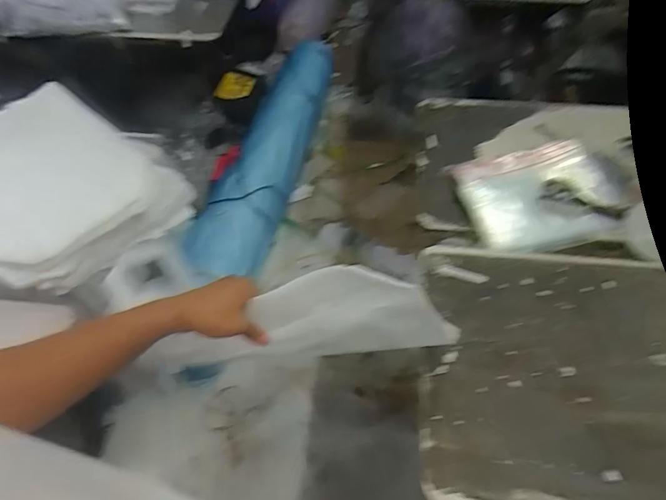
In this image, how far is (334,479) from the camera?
1.300 meters

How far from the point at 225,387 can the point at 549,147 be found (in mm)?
1146

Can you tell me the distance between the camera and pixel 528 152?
86.6cm

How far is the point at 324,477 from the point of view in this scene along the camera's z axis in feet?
4.254

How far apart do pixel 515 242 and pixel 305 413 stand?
35.28 inches

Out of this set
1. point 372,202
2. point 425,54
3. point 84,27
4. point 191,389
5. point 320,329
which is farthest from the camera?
point 425,54

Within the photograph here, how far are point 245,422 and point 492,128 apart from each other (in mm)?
1099

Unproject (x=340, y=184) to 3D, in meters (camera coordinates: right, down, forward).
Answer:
(0.035, -0.292, 1.925)

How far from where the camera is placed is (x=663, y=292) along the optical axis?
0.673 m

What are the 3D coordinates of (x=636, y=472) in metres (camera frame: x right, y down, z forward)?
(0.377, 0.276, 0.540)

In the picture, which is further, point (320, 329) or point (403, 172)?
point (403, 172)

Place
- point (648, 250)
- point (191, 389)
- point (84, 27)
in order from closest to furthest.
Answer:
point (648, 250) < point (84, 27) < point (191, 389)

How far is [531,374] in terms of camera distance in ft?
2.035

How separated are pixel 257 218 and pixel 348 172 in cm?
57.4

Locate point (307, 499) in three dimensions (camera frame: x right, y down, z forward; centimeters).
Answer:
(-7.7, 74.2, 129.4)

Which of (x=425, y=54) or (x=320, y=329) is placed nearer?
(x=320, y=329)

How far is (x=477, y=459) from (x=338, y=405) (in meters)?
0.852

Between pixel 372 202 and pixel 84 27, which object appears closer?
pixel 84 27

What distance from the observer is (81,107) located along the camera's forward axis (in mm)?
897

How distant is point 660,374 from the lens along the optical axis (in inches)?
24.27

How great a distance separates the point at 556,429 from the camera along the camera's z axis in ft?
1.897

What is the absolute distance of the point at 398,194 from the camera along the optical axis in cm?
184.7

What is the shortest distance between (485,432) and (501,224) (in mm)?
364
